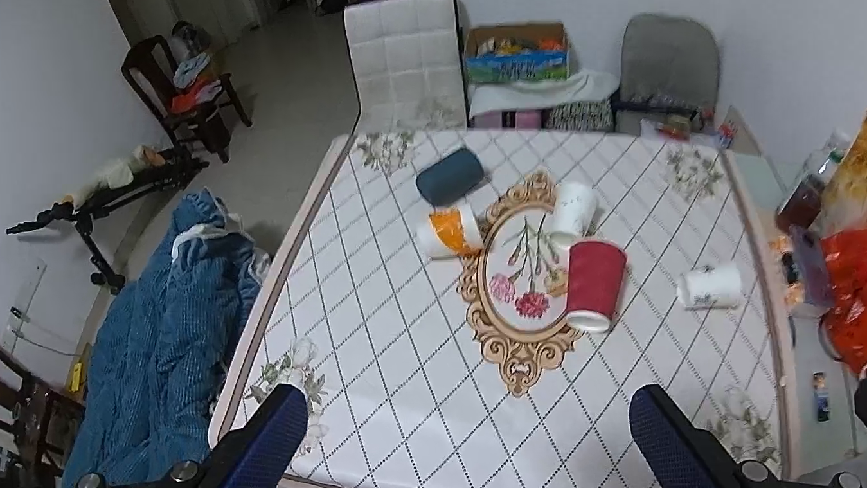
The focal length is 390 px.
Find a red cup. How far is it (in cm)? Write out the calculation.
Pixel: (594, 285)
Edge pixels: (593, 334), (599, 241)
Apparent size = √((599 − 593)² + (334 − 241)²) = 93 px
True size ≈ 13.1 cm
Distance = focal length × true size ÷ apparent size = 390 × 13.1 ÷ 93 = 54.9 cm
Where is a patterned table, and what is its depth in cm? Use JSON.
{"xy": [400, 413], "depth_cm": 49.3}
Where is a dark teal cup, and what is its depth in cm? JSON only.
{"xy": [452, 175], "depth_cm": 65.7}
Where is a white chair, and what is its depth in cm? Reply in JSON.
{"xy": [403, 63], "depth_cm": 127.8}
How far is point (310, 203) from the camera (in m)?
0.728
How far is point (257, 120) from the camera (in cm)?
232.9
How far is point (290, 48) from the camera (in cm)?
303.5
